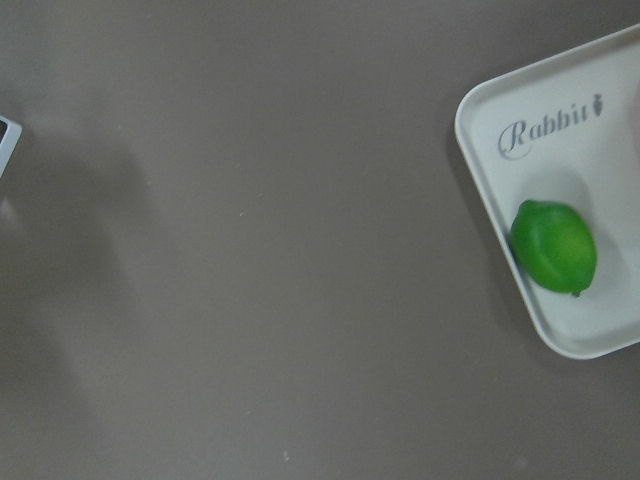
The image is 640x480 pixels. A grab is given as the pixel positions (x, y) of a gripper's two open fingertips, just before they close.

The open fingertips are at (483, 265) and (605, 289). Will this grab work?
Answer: Yes

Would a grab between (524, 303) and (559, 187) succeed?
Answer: Yes

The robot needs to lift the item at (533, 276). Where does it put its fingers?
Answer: [[542, 185], [545, 306]]

